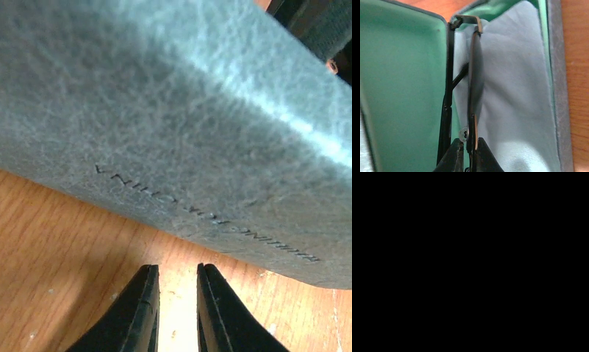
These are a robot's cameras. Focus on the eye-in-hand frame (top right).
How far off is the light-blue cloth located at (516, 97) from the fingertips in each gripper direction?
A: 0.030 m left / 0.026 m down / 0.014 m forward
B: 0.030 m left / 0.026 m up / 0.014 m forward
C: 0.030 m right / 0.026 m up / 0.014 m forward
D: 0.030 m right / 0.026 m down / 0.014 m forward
C
